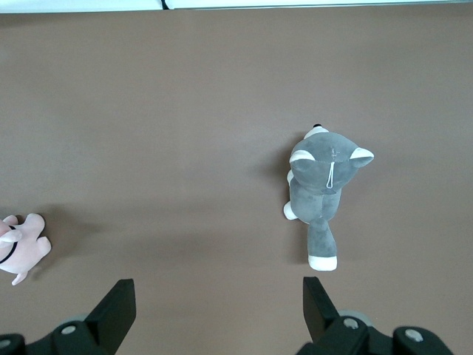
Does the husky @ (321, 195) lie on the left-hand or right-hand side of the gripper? Right.
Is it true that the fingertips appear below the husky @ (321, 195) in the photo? Yes.
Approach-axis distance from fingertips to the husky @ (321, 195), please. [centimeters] 36 cm.
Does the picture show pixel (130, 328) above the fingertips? No.
